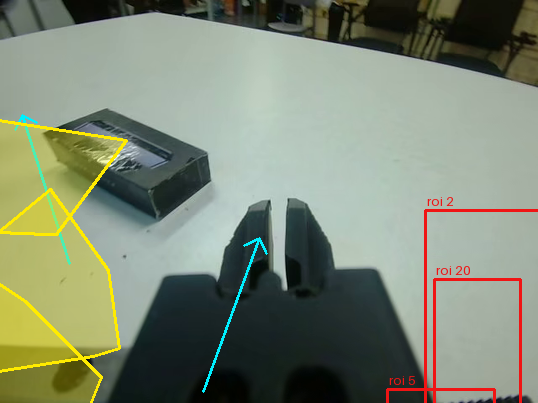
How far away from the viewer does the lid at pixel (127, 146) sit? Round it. 0.19 m.
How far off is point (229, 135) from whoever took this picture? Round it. 0.25 m.
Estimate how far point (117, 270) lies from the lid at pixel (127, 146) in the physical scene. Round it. 0.10 m.
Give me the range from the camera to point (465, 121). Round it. 0.30 m.
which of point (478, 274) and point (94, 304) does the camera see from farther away Point (478, 274).
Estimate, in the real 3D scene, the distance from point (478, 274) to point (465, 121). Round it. 0.24 m.
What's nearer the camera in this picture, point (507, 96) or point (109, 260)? Point (109, 260).
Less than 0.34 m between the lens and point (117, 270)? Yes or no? Yes.
